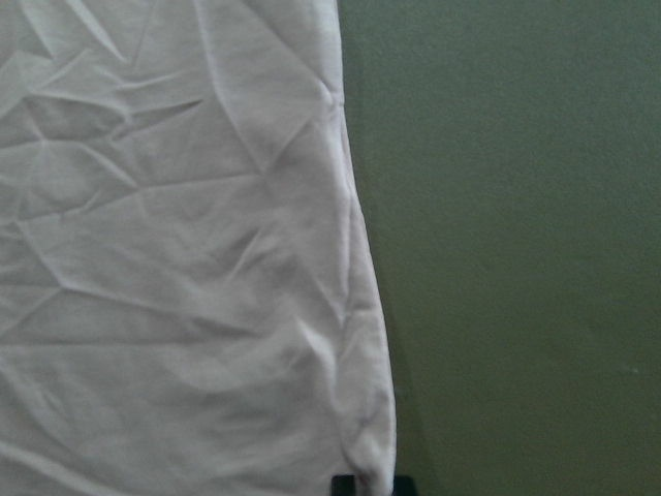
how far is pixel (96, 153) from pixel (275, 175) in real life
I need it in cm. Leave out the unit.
6.2

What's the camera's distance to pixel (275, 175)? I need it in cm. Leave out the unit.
15.9

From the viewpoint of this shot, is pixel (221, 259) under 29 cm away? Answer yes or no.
yes

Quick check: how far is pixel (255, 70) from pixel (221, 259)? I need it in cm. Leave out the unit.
6.5

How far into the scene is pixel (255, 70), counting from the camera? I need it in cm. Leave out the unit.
16.2

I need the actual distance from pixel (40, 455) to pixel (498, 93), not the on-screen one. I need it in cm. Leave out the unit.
19.2

